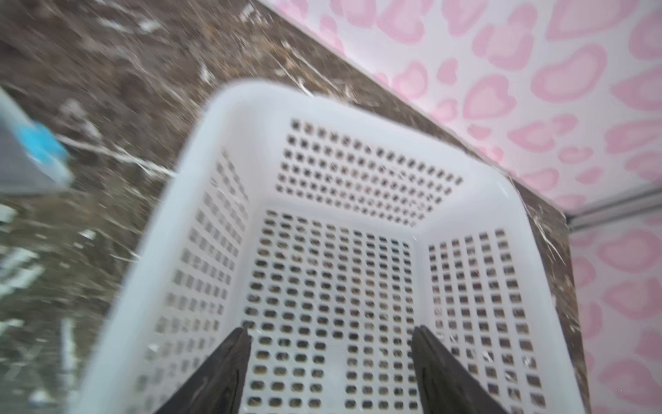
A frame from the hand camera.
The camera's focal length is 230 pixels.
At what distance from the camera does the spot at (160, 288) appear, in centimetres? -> 10 centimetres.
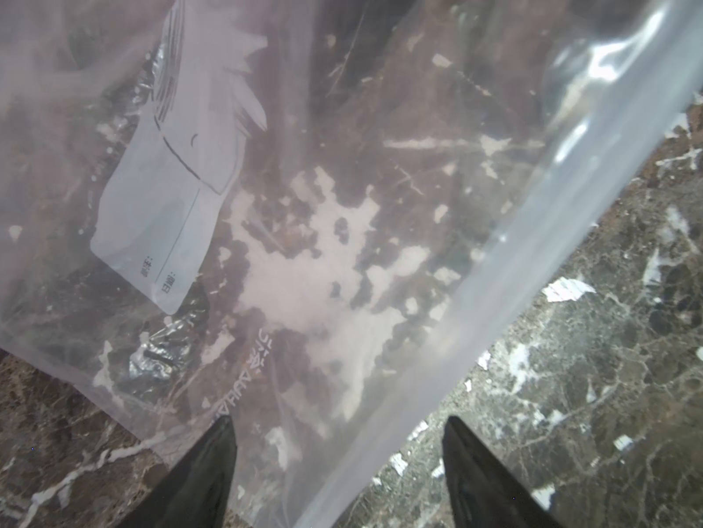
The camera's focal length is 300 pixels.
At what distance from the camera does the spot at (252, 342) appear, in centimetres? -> 17 centimetres.
